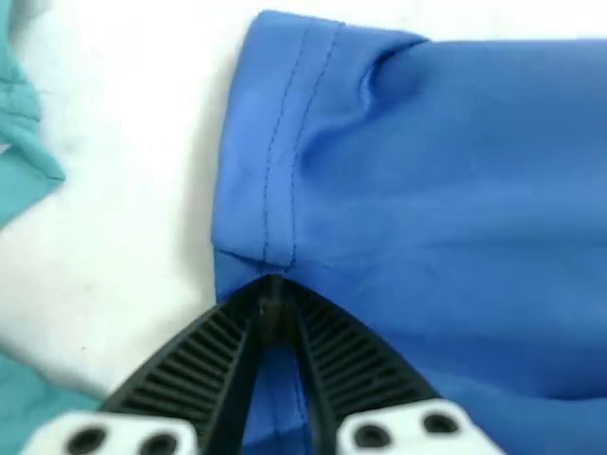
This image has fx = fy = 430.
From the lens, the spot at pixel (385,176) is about 11.7cm away.
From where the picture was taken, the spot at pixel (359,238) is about 12.0cm away.
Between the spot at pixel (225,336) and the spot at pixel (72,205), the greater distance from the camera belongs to the spot at pixel (72,205).
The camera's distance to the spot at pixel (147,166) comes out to 12.4cm.
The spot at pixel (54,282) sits 12.9cm from the camera.
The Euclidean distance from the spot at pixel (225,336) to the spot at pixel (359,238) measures 4.6cm.
